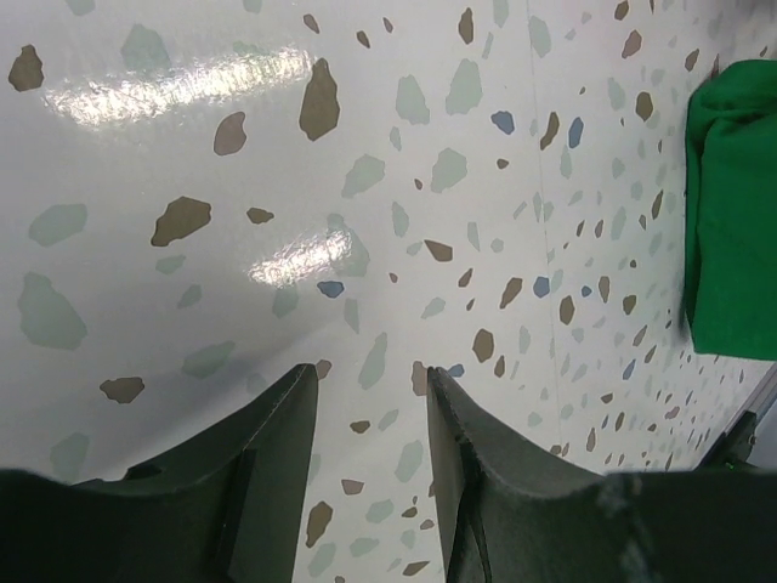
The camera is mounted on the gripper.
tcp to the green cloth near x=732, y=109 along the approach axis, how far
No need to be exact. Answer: Roughly 21 centimetres.
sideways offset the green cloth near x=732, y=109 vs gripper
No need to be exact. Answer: Right 23 centimetres.
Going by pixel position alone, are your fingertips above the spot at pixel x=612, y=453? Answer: Yes.
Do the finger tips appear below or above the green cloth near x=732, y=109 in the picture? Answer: Below.
